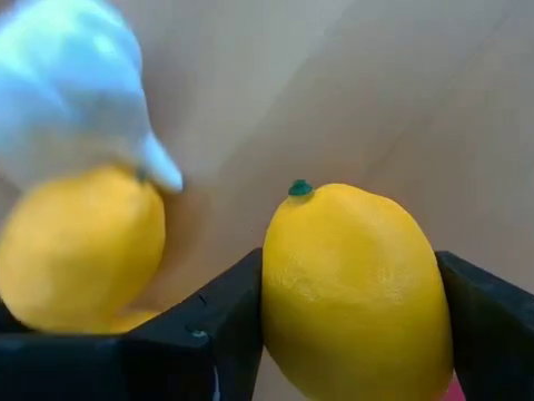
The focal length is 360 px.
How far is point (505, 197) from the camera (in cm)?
14.9
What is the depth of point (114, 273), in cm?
12.8
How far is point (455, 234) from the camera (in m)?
0.154
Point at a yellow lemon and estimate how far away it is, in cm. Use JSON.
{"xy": [356, 311], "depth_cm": 7.8}
